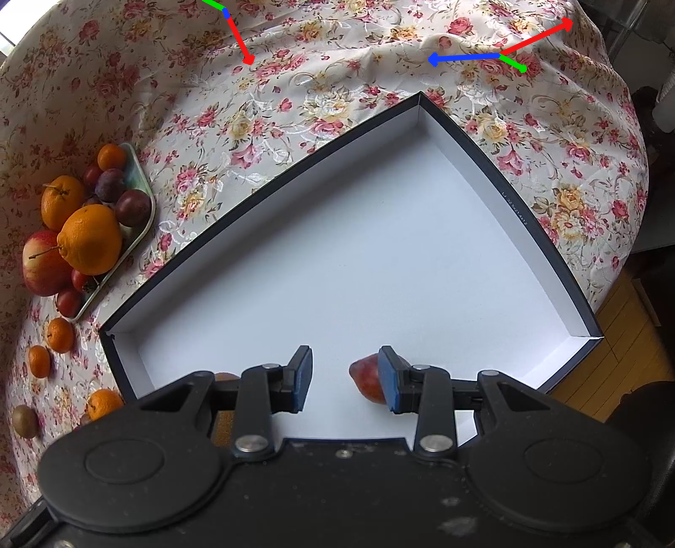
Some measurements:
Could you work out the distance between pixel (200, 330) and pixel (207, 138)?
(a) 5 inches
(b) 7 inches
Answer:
(b)
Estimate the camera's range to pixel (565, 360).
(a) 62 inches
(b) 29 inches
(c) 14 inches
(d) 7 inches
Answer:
(d)
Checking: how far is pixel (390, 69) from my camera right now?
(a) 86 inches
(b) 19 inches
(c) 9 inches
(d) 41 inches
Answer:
(c)
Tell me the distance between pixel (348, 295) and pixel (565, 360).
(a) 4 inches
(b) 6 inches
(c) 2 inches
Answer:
(b)
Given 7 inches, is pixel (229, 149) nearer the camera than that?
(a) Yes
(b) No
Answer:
(b)
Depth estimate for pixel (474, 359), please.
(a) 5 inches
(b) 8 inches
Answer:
(b)
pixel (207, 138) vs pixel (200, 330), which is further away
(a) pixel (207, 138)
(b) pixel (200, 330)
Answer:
(a)
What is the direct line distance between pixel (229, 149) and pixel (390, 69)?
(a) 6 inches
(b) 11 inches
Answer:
(a)
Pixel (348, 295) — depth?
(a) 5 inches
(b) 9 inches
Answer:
(b)
